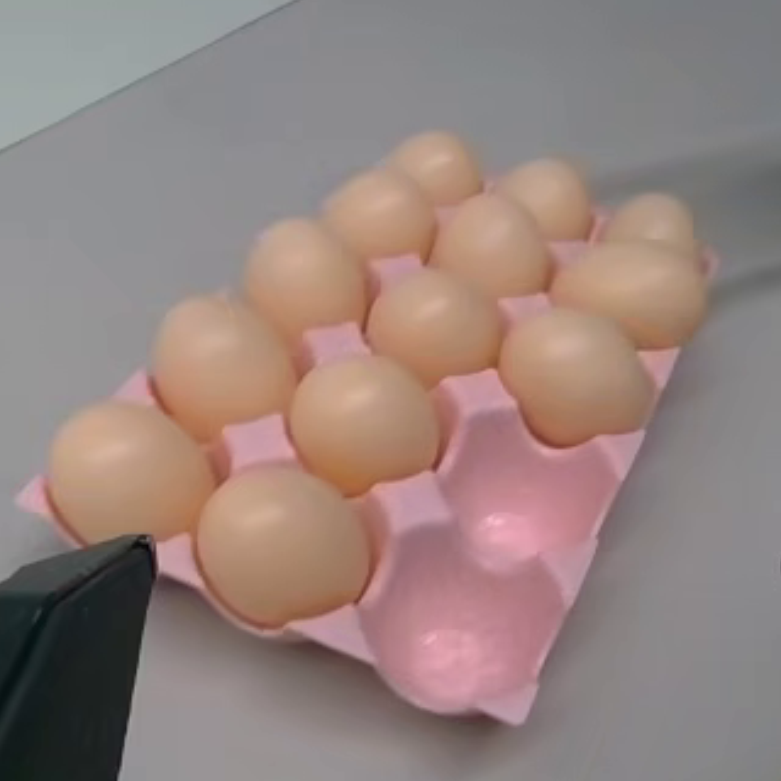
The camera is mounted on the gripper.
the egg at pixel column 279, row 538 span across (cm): 3.8
